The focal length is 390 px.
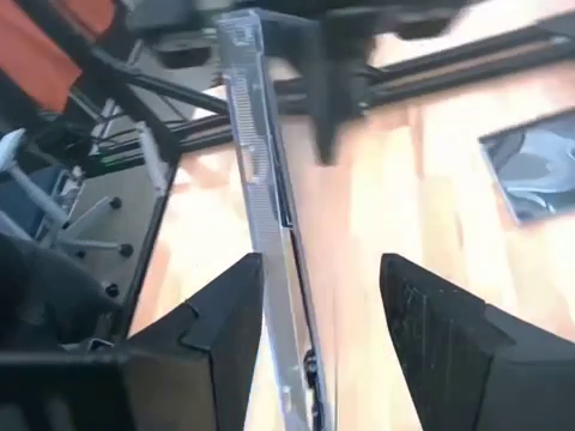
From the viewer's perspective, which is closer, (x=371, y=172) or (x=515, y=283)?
(x=515, y=283)

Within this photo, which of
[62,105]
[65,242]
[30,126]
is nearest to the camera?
[30,126]

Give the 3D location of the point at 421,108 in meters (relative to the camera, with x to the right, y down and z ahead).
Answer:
(0.214, -0.172, 0.619)

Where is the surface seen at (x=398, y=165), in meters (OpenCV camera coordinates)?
(0.167, -0.075, 0.582)

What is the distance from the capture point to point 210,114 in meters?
0.839

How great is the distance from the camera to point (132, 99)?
718mm

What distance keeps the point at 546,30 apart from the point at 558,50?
4.4 centimetres

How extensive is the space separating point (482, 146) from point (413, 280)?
52.2 centimetres

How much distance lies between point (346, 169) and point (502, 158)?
8.67 inches

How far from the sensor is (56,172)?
1878mm

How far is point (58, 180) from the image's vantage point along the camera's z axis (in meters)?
1.873

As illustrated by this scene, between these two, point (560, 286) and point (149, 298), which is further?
point (149, 298)

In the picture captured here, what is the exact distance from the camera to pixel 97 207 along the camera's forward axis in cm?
220.7

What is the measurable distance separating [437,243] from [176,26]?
1.330 feet

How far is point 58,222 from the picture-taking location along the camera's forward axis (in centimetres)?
179.0

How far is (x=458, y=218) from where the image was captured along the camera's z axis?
0.500 m

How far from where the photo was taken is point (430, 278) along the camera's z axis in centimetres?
8.7

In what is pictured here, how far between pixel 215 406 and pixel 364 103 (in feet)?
2.146

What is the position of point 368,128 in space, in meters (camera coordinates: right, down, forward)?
(0.135, -0.145, 0.646)

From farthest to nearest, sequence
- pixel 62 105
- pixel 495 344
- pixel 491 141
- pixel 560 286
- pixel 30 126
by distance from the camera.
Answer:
pixel 62 105 → pixel 30 126 → pixel 491 141 → pixel 560 286 → pixel 495 344

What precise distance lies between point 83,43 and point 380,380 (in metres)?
0.660

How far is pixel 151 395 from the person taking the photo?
40mm

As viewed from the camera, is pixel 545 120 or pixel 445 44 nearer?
pixel 545 120
